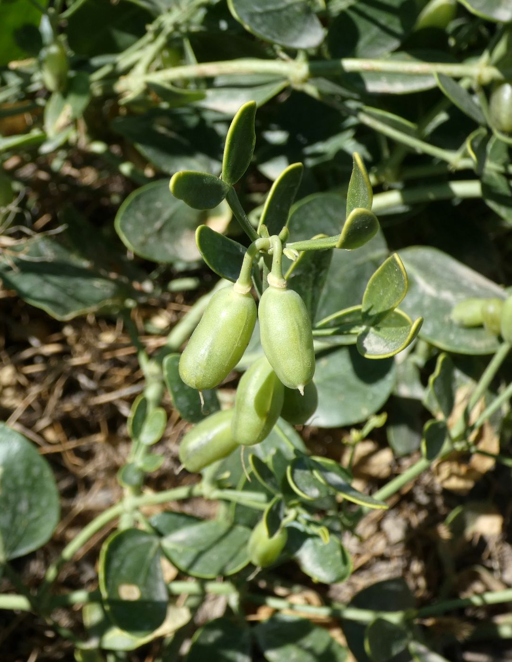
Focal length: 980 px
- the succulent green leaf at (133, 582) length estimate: 3 cm
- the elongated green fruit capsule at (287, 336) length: 2 cm
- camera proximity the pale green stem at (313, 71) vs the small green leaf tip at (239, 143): the small green leaf tip
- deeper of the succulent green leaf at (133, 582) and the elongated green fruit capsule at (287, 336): the succulent green leaf
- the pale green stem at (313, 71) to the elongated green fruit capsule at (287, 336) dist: 11 cm
